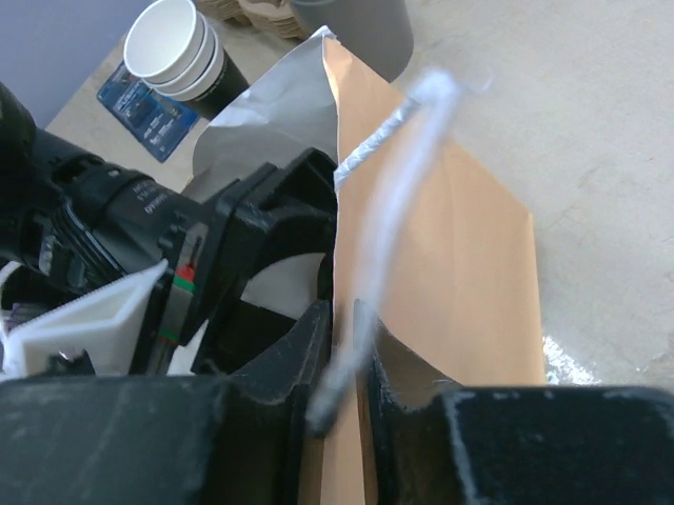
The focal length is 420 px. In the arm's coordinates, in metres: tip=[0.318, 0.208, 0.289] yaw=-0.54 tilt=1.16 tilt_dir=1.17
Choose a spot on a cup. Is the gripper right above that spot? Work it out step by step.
Cup: pixel (164, 39)
Where the gripper would land: (341, 308)
Error right in the picture ≈ -0.227 m
Error up in the picture ≈ 0.295 m
Picture right, in the arm's axes = (cos(yaw), sin(yaw)) = (cos(-0.54), sin(-0.54)) = (0.858, -0.514)
Picture up, in the arm's axes = (-sin(yaw), cos(yaw)) = (0.514, 0.858)
Move = error right * picture right + error up * picture up = -0.227 * (0.858, -0.514) + 0.295 * (0.514, 0.858) = (-0.043, 0.370) m
Goal = tip + move = (0.318, 0.208) + (-0.043, 0.370) = (0.275, 0.578) m
Length of the move = sqrt((-0.043)^2 + 0.370^2) = 0.372 m
Lined up (within 0.02 m)? 0.372 >= 0.02, so no
